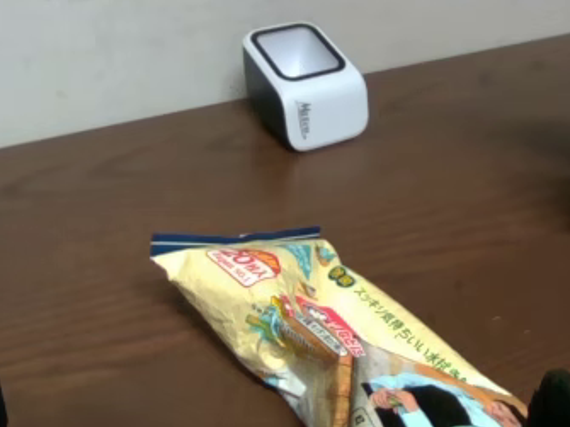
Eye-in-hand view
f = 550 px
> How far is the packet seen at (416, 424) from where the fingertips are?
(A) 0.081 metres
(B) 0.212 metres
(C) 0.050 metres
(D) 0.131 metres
(D)
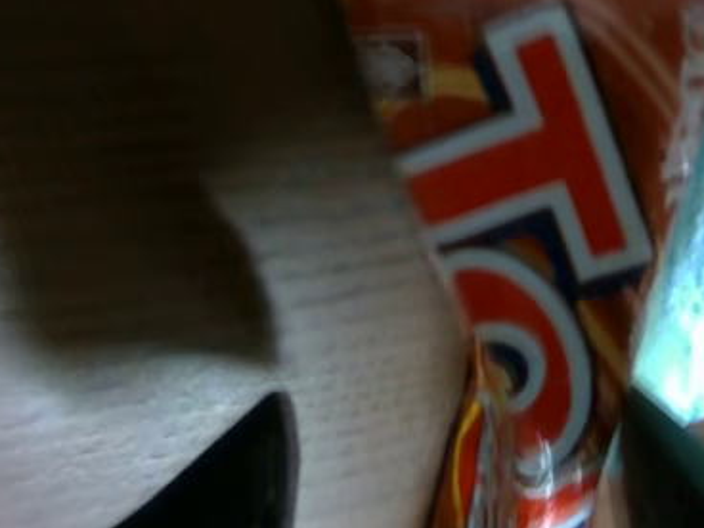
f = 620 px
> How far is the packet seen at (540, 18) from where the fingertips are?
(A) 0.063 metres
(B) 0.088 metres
(A)
